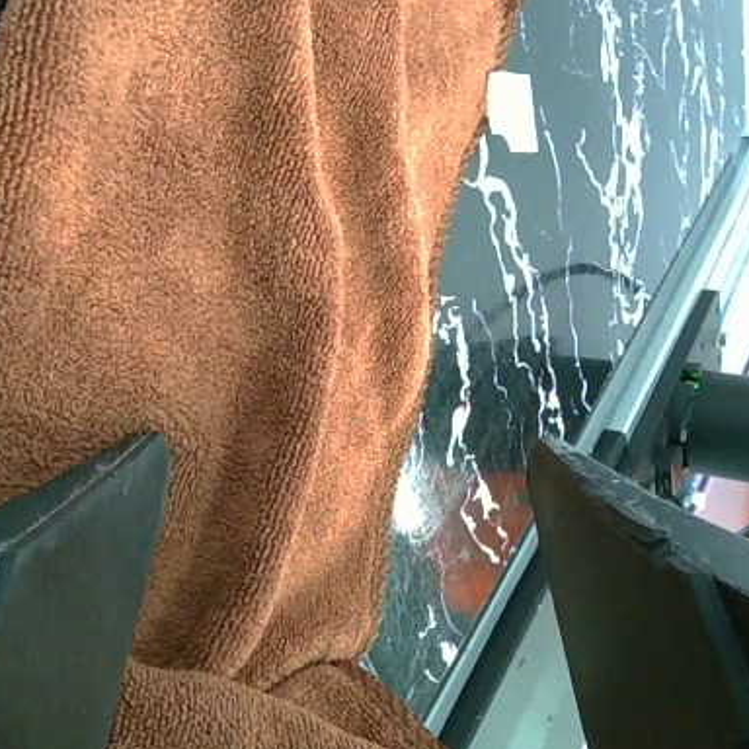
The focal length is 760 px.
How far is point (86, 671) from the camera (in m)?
0.109
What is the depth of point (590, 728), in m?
0.114
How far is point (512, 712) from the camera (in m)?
0.322
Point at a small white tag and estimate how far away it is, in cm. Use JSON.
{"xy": [510, 112], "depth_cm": 26.7}
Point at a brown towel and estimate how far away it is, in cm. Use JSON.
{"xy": [231, 96], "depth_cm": 15.4}
